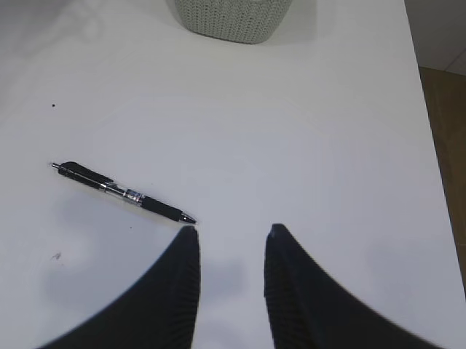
Along the approach vector, what's the offset from the TCP to the pen at (x=71, y=170)? Tell me briefly.
Estimated 208 mm.
For alignment with the grey-green basket at (x=240, y=21), is a left correction of the hand required?
No.
To point my fingers straight at the grey-green basket at (x=240, y=21), up or down in my image? Tell me briefly.
I'd say up.
